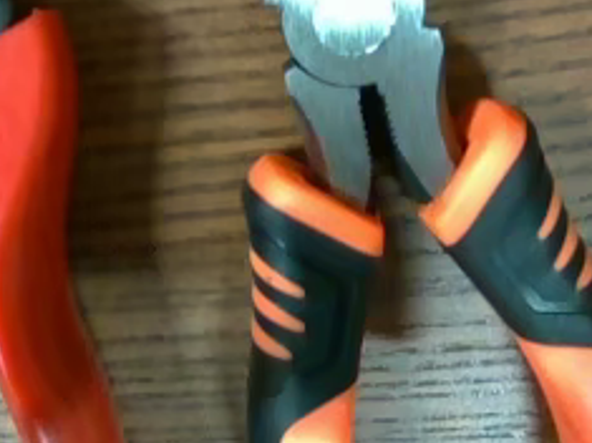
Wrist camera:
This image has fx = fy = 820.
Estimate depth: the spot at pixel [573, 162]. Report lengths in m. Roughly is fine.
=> 0.11 m.
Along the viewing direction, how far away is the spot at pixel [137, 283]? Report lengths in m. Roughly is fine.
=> 0.12 m.
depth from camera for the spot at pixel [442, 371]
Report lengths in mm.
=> 122 mm.
